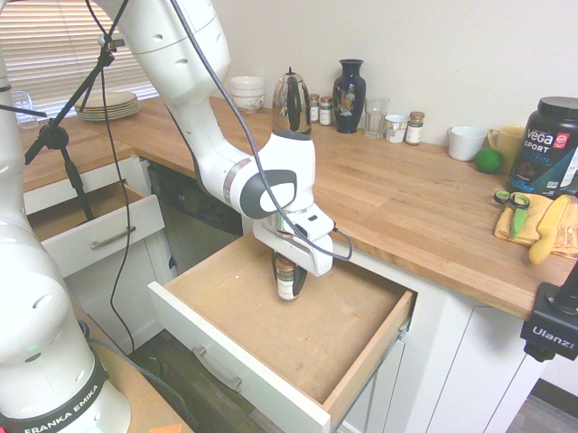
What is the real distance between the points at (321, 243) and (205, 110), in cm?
29.8
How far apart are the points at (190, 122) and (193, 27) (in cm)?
18.1
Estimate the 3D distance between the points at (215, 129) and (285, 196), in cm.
16.3
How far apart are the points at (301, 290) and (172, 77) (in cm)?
50.6
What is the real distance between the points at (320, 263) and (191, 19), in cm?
43.1
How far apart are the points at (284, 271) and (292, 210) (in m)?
0.193
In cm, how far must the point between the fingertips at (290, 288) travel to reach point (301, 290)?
2.9
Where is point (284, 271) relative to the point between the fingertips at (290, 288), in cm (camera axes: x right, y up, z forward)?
-1.4, 3.7, -0.5
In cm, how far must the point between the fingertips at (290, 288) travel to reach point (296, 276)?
6.5
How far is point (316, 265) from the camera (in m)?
0.656
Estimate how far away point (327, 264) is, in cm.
65.8
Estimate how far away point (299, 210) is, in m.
0.639
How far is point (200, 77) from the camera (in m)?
0.412
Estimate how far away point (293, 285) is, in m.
0.746
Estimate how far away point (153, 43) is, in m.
0.378
